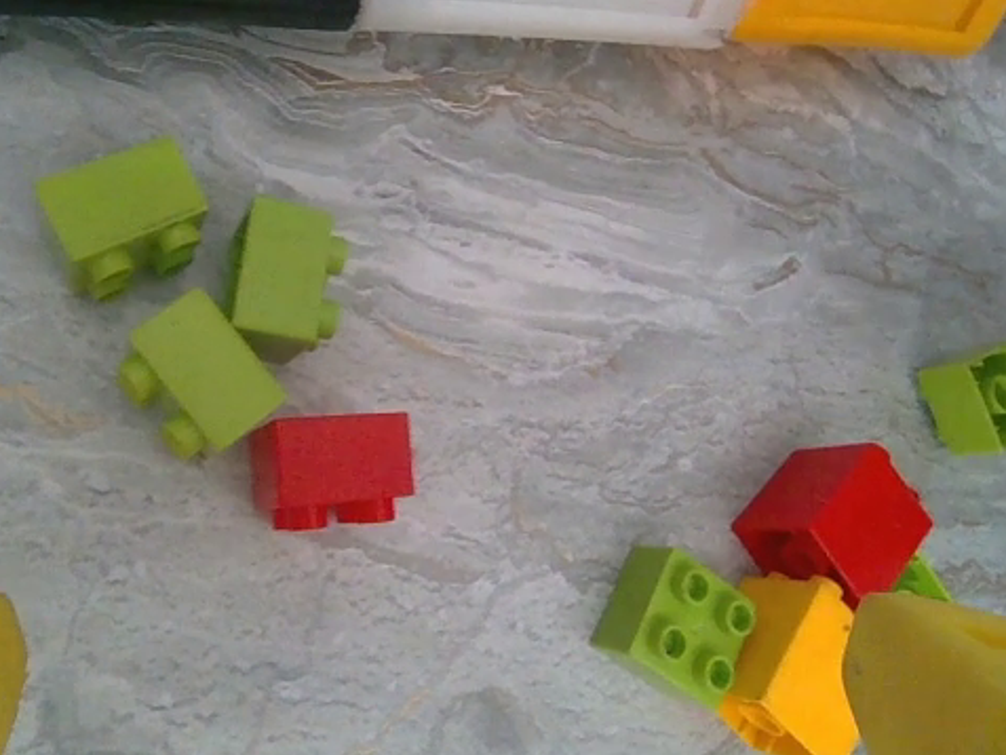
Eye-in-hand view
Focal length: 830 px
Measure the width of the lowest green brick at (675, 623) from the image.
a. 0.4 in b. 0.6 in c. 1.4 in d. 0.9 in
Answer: c
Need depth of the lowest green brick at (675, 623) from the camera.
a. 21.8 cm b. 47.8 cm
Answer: a
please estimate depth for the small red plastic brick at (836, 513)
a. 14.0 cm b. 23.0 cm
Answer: b
